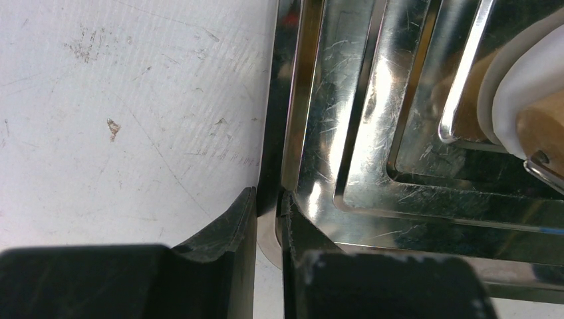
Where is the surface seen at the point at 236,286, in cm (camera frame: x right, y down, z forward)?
(-1.2, 3.3, 7.6)

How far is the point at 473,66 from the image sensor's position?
12.5 centimetres

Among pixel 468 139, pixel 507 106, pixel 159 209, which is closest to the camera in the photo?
pixel 507 106

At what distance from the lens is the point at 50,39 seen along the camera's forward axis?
125 mm

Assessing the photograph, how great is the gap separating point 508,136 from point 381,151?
5.2 cm

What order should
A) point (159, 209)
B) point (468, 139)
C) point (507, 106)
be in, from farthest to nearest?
point (159, 209) → point (468, 139) → point (507, 106)

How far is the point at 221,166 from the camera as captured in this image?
0.148m

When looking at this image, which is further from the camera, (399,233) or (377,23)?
(399,233)

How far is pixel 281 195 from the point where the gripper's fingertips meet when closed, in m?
0.006

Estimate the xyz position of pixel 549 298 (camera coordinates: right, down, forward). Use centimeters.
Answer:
(16.7, 8.4, 17.7)

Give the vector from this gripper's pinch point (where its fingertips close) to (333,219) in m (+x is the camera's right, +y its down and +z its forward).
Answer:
(0.035, 0.014, 0.010)

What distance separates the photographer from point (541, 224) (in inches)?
6.20

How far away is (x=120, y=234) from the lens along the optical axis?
0.543 ft

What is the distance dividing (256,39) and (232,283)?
99mm

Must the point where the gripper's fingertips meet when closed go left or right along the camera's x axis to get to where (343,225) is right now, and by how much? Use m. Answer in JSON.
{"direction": "right", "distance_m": 0.040}

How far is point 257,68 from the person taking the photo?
12.9cm

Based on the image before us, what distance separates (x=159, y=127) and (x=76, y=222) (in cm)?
8.0

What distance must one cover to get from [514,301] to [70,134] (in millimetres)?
279

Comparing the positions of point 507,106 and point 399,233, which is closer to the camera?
point 507,106

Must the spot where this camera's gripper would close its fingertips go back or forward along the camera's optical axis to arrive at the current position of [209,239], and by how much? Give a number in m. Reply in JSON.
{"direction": "back", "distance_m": 0.067}

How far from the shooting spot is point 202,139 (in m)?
0.143

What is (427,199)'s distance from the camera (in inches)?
6.01

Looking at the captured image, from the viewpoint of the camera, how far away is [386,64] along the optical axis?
0.416ft

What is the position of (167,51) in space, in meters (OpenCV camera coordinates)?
(-0.050, -0.050, 0.127)

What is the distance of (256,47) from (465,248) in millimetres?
159

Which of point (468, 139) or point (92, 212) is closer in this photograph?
point (468, 139)

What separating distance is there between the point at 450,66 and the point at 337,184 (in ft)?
0.245
